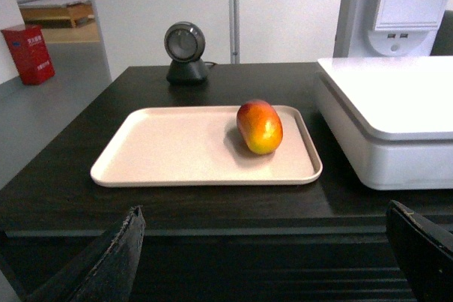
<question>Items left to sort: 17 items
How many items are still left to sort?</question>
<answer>17 items</answer>
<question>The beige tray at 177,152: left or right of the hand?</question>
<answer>Left</answer>
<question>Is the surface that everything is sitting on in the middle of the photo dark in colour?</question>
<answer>Yes, it is dark.</answer>
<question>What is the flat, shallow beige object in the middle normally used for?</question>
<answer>It is normally used for holding or carrying things.</answer>
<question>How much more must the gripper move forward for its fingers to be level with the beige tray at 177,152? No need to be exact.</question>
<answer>31 centimetres</answer>
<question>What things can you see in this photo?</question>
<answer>There is a beige tray with a red and orange fruit on it, a large white container, a round black device on a stand and a red box.</answer>
